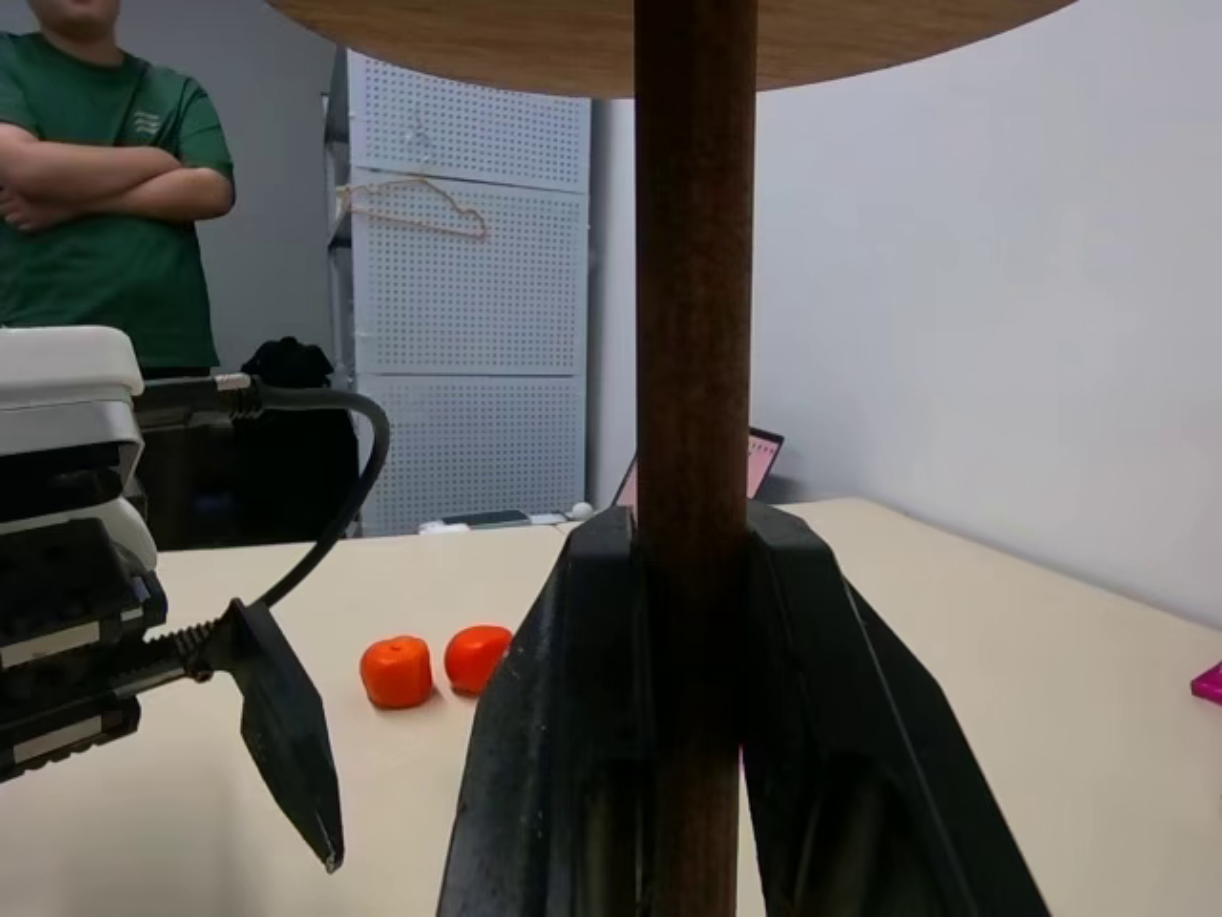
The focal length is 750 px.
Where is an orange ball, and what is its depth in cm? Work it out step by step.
Position in the image: (396, 669)
Endpoints: (361, 677), (430, 668)
Span in pixels = sqrt((430 - 361)^2 + (677 - 668)^2) = 70 px
Actual span: about 3.7 cm
Depth = focal length * actual span / span in pixels = 750 * 3.7 / 70 = 39.6 cm
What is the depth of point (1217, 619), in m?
0.562
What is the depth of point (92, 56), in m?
1.173
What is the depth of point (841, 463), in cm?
92.6
